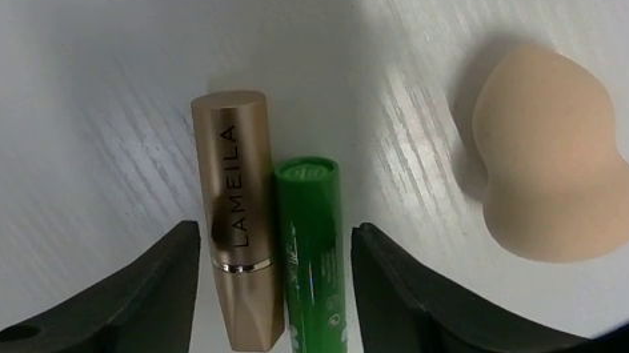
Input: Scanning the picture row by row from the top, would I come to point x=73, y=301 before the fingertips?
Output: no
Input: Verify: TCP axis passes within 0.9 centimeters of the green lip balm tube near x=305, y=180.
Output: no
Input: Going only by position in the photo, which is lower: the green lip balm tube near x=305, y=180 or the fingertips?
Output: the fingertips
